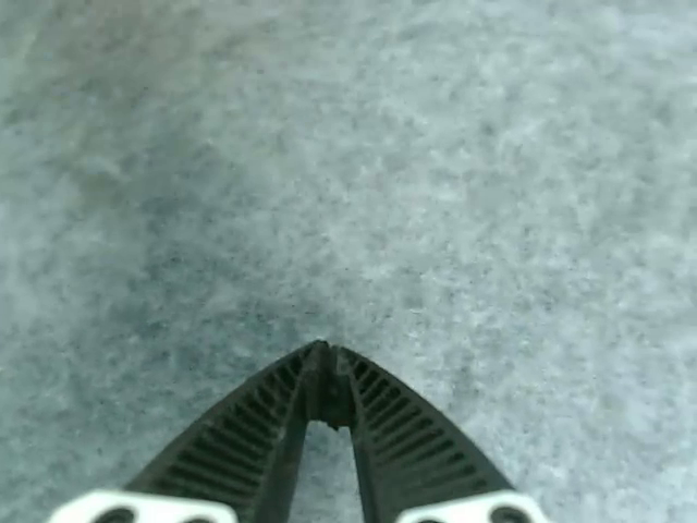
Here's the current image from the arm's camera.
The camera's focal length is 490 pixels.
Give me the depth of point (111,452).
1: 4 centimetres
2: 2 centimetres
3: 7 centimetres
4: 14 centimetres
4
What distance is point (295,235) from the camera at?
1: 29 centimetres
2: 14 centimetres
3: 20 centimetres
2
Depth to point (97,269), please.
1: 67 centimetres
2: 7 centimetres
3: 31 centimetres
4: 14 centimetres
4
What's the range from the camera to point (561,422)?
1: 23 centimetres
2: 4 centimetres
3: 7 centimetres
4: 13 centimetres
4
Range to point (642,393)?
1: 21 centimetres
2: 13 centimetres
2
